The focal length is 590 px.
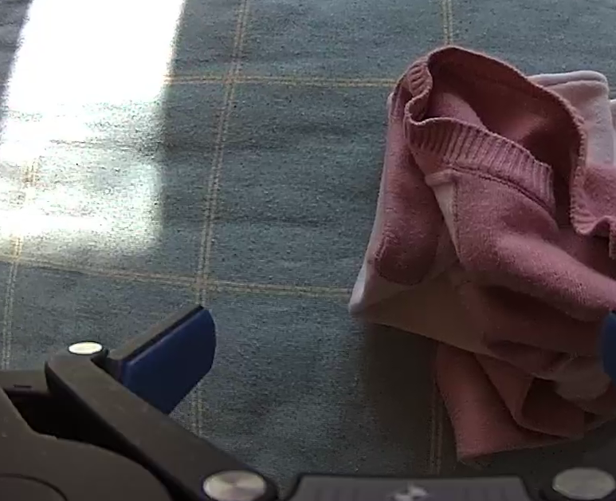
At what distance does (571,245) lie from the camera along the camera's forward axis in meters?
0.288

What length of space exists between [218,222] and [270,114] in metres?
0.085

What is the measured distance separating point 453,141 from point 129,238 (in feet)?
0.786

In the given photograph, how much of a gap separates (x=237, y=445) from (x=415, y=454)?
118 mm

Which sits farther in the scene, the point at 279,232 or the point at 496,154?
the point at 279,232

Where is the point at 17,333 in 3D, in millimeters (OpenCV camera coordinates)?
(-224, 68, 416)

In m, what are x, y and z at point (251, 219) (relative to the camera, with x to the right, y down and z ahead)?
(-0.039, -0.021, 0.409)

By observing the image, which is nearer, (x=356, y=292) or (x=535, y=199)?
(x=535, y=199)

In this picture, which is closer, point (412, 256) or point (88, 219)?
point (412, 256)

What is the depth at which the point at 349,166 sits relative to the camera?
16.05 inches

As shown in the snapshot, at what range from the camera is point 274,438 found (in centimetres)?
38.6

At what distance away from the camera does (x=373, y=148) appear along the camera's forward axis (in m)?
0.407

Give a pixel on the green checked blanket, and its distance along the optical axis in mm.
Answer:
(256, 31), 435 mm

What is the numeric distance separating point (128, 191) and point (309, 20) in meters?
0.188

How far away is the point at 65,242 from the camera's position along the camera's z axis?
42.4cm

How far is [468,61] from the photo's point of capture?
0.324 metres

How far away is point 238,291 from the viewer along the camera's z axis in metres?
0.401

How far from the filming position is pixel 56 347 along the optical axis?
0.411 meters
